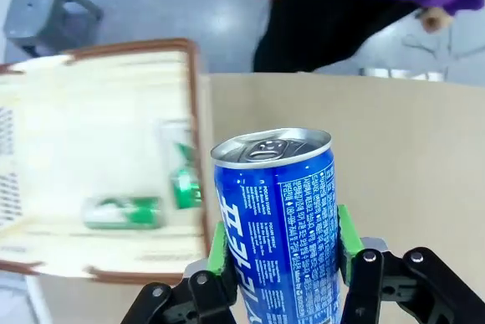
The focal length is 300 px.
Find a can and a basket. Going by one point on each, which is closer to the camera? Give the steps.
Can: at (273, 176), depth ≈ 10.0 cm
Basket: at (82, 113), depth ≈ 45.1 cm
Comparison: 10.0 < 45.1
Answer: can
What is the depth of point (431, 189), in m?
0.546
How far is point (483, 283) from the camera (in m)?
0.584
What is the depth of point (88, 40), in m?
1.206
